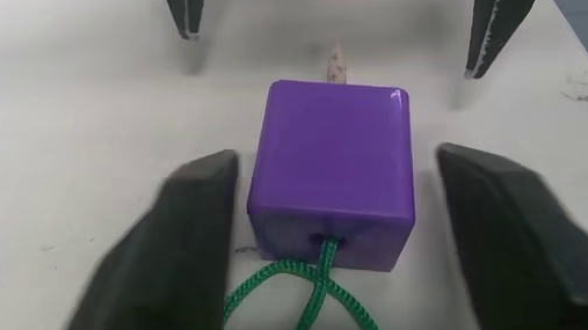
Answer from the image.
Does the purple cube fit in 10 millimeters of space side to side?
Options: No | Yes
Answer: No
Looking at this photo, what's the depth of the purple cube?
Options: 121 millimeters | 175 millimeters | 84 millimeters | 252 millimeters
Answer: 84 millimeters
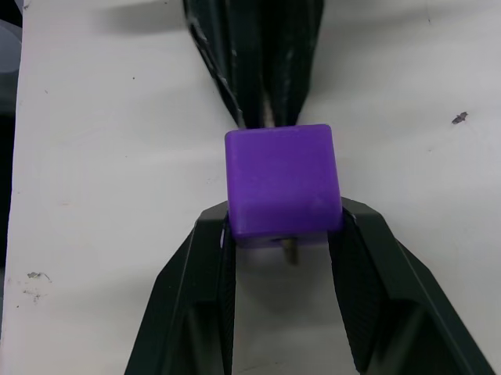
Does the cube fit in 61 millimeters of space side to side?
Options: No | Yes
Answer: Yes
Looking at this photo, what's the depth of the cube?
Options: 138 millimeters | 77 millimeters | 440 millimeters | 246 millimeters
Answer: 77 millimeters
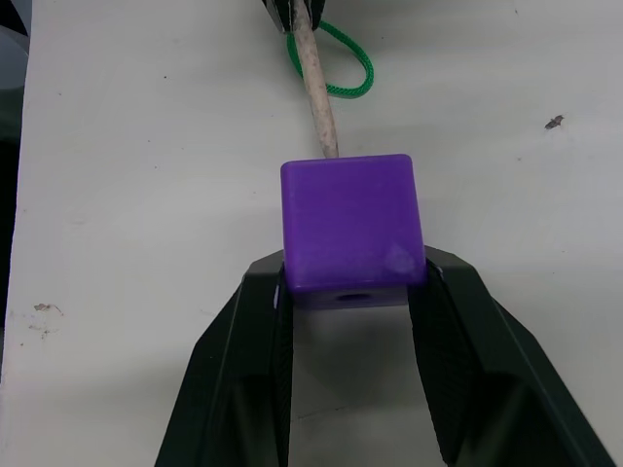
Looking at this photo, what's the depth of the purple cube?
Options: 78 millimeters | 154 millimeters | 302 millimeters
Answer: 78 millimeters
